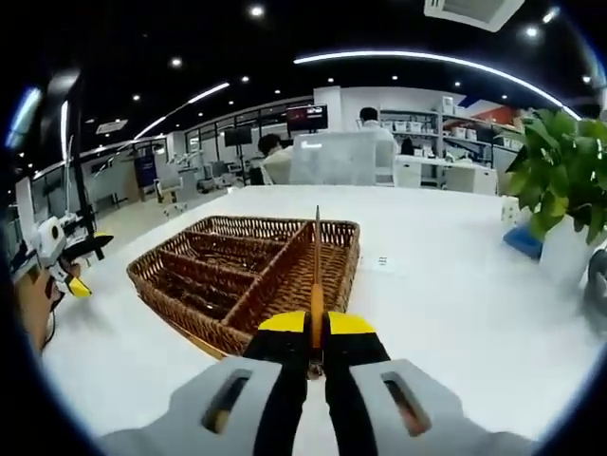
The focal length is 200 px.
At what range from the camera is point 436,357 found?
14.5cm

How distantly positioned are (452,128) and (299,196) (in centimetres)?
495.4

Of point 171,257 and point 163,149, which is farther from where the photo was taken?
point 163,149

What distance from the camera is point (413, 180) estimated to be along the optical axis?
93.01 inches

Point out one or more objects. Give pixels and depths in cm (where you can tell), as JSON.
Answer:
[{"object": "tray", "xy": [242, 275], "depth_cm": 22.9}, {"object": "potted green plant", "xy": [560, 176]}, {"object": "slim wooden-handled utensil", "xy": [316, 271]}]

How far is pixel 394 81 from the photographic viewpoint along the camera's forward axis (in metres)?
3.775

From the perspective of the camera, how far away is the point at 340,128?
4.708 meters

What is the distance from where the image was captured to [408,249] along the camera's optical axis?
1.136 ft

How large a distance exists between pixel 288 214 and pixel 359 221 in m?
0.205

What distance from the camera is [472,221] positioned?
44.2cm

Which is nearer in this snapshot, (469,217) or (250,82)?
(469,217)

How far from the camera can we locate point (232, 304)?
0.762 ft

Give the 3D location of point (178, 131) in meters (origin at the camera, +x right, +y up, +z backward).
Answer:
(-4.286, 2.843, -4.833)

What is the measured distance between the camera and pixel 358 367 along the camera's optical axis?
2.35 inches

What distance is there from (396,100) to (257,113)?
3.822 meters

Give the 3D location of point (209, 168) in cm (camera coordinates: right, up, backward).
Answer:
(-277.4, 139.5, -467.2)

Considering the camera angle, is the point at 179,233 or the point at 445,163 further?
the point at 445,163

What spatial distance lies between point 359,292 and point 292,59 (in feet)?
14.024
